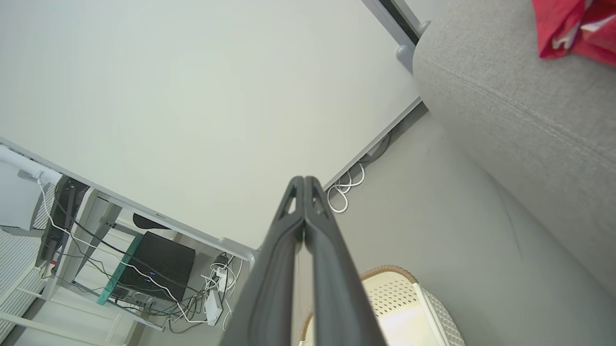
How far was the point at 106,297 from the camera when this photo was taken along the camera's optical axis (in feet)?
4.30

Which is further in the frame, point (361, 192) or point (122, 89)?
point (361, 192)

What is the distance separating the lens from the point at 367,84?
0.69m

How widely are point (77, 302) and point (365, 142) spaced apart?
2768mm

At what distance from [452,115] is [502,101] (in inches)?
4.17

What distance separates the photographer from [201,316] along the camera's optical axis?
1323 millimetres

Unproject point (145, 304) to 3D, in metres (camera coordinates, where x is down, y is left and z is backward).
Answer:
(0.900, 1.079, -1.531)

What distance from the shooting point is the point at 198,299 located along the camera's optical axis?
4.825ft

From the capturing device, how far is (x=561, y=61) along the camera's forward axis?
6.86 inches

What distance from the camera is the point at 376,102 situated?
0.73 metres

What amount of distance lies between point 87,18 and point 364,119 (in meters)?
0.78

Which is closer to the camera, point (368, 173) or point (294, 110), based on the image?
point (294, 110)

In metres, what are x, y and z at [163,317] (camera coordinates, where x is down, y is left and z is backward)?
(1.136, 1.100, -1.758)

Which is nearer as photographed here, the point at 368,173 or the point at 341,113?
the point at 341,113

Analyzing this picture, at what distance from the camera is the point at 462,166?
58.4 cm

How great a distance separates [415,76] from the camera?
439mm

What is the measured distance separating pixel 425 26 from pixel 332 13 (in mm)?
254
